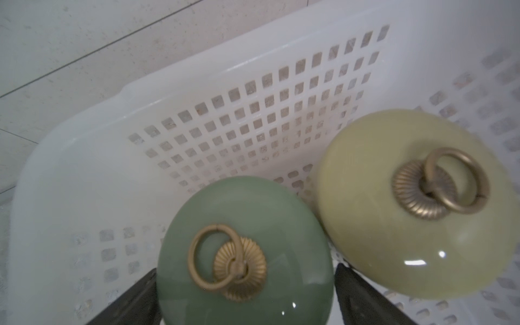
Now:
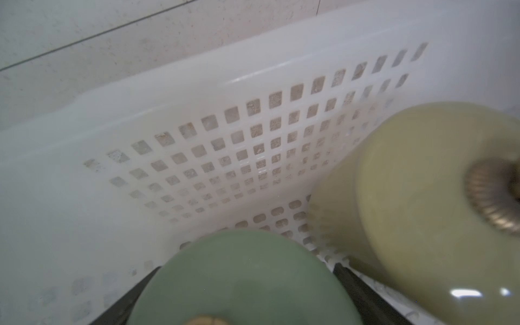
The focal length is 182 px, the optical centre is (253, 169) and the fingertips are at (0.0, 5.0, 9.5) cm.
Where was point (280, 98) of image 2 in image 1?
[271, 79]
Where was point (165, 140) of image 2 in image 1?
[185, 117]
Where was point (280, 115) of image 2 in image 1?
[272, 93]
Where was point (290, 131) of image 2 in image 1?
[282, 107]
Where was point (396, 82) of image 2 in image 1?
[368, 59]
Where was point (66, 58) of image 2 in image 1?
[96, 61]
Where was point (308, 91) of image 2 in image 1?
[293, 72]
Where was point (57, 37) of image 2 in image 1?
[89, 44]
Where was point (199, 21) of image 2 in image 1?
[202, 20]
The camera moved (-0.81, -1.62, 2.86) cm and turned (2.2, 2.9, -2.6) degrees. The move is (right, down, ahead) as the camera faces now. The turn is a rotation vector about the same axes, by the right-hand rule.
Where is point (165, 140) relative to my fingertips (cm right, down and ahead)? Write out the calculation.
In image 1: (185, 117)
Lens distortion: small, but non-square pixels can throw off triangulation
Depth ~ 7.9 cm
Right of the camera = (x - centre x) * depth / focal length = (165 - 253) * 7.9 / 182 = -3.8 cm
Down from the camera = (y - centre y) * depth / focal length = (140 - 169) * 7.9 / 182 = -1.3 cm
From the fingertips = (right, down, depth) - fingertips = (-3.8, -1.3, 7.9) - (0.0, 5.0, 9.5) = (-3.8, -6.3, -1.6) cm
Between the fingers? no
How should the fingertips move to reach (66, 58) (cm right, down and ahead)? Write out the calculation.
In image 1: (96, 61)
Lens distortion: small
Without the rotation = (96, 61) rotated by (-2.2, -2.9, 2.6) degrees = (88, 58)
Disparity in x = 88 - 66 = 22 px
Pixels from centre = 88 - 253 = -165 px
Depth = (focal length * move right - pixels from centre * move ahead) / disparity = (182 * (-0.81) - (-165) * 2.86) / 22 = (-147.42 - (-471.9)) / 22 = 324.48 / 22 = 14.7 cm
Right of the camera ~ -15.1 cm
Down from the camera ~ -8.4 cm
From the fingertips = (right, down, depth) - fingertips = (-15.1, -8.4, 14.7) - (0.0, 5.0, 9.5) = (-15.1, -13.4, 5.2) cm
Between the fingers? no
